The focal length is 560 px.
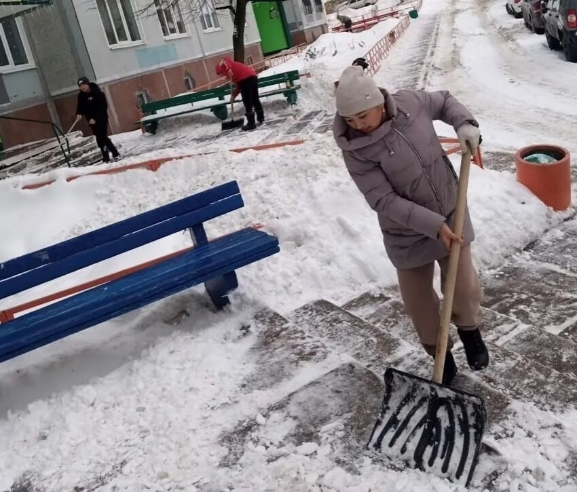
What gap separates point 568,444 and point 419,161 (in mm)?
1416

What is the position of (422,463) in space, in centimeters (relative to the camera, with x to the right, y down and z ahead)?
(60, 97, 250)

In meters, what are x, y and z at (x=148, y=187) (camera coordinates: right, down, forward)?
(-1.92, -0.80, 7.72)

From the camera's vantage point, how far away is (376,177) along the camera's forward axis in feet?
8.66

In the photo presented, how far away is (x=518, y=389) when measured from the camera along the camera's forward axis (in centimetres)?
285

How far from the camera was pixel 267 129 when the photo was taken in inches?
433

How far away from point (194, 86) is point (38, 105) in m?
5.89

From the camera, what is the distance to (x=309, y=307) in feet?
13.5

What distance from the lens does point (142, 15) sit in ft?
56.0

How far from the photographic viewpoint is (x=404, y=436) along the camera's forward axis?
2.62 m

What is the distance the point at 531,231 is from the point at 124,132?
1326 centimetres

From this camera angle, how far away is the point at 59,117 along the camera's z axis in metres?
15.8

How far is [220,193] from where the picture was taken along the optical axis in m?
4.29

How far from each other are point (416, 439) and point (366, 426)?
1.02 ft

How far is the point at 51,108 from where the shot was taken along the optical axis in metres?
15.6

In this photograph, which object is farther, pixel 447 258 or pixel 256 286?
pixel 256 286

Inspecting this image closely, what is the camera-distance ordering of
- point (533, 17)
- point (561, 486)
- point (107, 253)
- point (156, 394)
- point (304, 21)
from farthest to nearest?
point (304, 21) → point (533, 17) → point (107, 253) → point (156, 394) → point (561, 486)

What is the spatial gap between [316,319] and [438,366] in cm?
135

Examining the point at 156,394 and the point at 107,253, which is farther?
the point at 107,253

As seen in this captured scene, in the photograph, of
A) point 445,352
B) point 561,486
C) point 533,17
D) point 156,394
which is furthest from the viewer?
point 533,17

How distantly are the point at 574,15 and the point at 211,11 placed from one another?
14.8 m

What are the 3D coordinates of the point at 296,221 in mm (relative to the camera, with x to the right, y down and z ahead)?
(77, -222, 5121)
